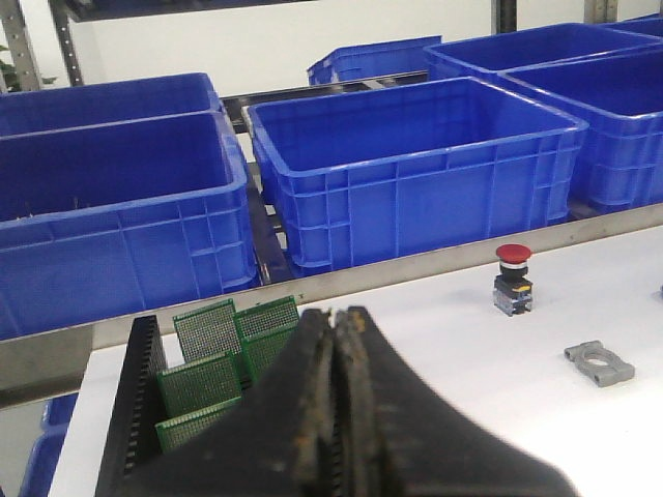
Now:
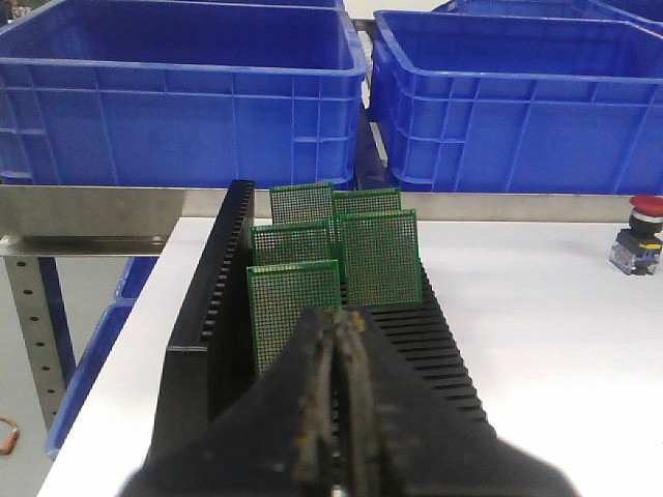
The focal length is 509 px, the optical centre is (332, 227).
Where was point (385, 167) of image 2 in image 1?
[286, 255]
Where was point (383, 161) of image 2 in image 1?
[284, 250]
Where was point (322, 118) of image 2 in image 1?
[214, 231]
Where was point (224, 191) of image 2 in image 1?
[130, 319]
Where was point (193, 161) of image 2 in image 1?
[94, 295]
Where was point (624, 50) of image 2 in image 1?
[474, 101]
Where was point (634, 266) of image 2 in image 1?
[514, 307]
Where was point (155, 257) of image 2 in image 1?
[74, 394]
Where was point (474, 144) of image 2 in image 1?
[359, 222]
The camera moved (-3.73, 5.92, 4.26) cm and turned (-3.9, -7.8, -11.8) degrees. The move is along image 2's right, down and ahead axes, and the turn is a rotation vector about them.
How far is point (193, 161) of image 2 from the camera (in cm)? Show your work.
In image 1: (94, 295)
Lens distortion: small
With the camera's turn undone = (94, 295) rotated by (3.9, 7.8, 11.8) degrees = (169, 217)
Shift in y = 217 − 161 = 56 px
Pixels from centre = 217 − 227 = -10 px
Depth = (focal length × move down − pixels from centre × move ahead) ÷ shift = (509 × 5.92 − (-10) × 4.26) ÷ 56 = (3013.28 − (-42.6)) ÷ 56 = 3055.88 ÷ 56 = 54.6 cm
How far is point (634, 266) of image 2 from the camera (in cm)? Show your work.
In image 1: (514, 307)
Lens distortion: small
With the camera's turn undone = (514, 307) rotated by (3.9, 7.8, 11.8) degrees = (575, 320)
Shift in x = 575 − 634 = -59 px
Pixels from centre = 575 − 332 = 243 px
Depth = (focal length × move right − pixels from centre × move ahead) ÷ shift = (509 × (-3.73) − 243 × 4.26) ÷ (-59) = (-1898.57 − 1035.18) ÷ (-59) = -2933.75 ÷ (-59) = 49.7 cm
